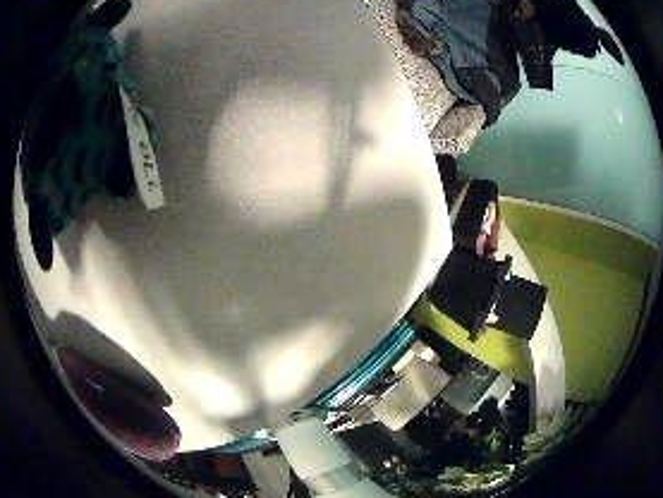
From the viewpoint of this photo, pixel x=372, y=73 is 0.08 m away.
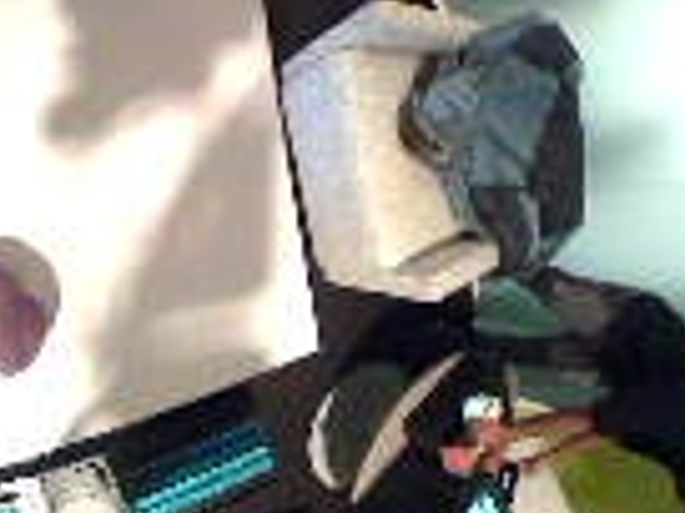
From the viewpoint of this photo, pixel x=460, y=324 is 2.13 m away.
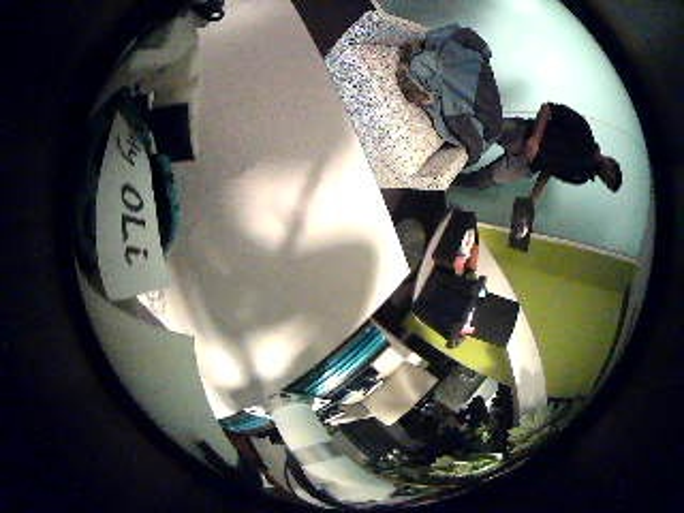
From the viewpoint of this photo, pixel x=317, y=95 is 0.13 m away.
